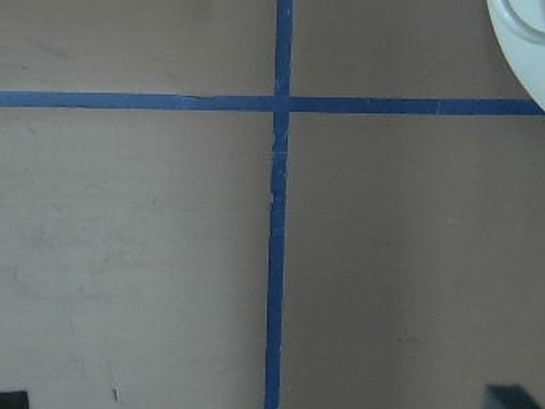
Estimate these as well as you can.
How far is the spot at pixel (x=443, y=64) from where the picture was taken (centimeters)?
46.7
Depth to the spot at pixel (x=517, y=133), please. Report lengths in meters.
0.479
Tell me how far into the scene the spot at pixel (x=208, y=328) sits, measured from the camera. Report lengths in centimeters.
48.7
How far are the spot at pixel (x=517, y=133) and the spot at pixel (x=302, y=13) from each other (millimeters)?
154
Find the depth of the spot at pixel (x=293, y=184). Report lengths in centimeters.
47.4
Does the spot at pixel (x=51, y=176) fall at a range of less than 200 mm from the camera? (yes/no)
no
